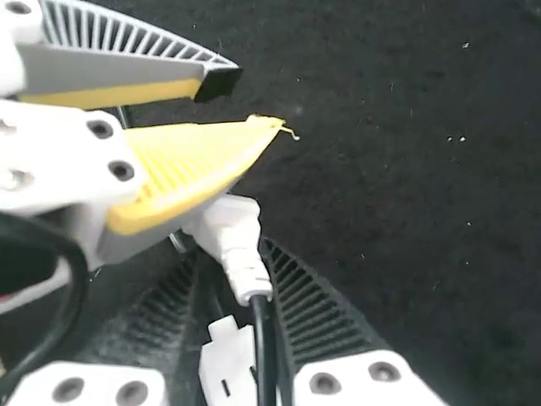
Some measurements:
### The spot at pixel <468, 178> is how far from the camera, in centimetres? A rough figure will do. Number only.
20

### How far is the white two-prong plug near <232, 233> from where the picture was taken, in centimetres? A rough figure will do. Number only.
12

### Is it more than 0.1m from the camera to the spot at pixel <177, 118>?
Yes

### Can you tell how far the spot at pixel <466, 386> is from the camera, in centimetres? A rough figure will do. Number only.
16

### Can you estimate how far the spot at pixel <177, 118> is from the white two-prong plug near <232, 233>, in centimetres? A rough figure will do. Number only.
11

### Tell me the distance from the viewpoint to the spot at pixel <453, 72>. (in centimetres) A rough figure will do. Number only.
22

